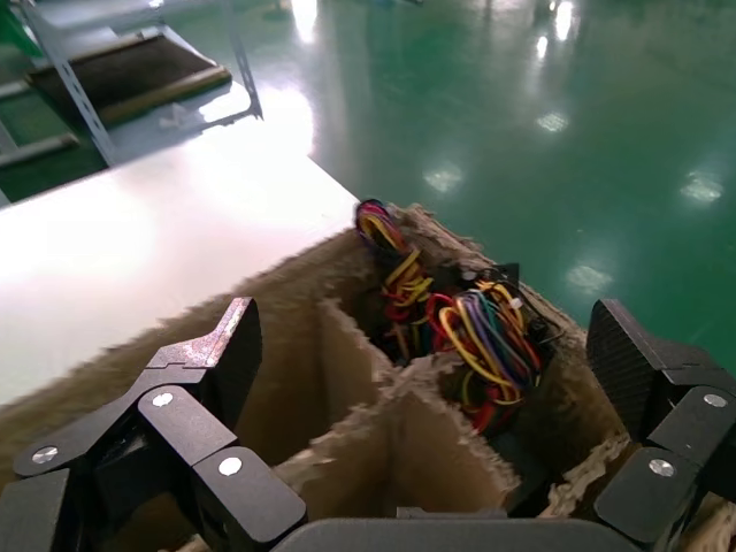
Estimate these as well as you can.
Which is the more faraway one, the point at 725,251 or the point at 255,137?
=> the point at 725,251
I want the one farther from the camera, the point at 266,519 or the point at 373,106.
=> the point at 373,106
closest to cam between the point at 504,271 and the point at 368,300?
=> the point at 504,271
Say the depth of the point at 554,102. Report lengths in cm.
=> 207.2 cm
what is distance between the point at 266,519 and the point at 554,102
Report lengths in cm.
=> 228.5 cm
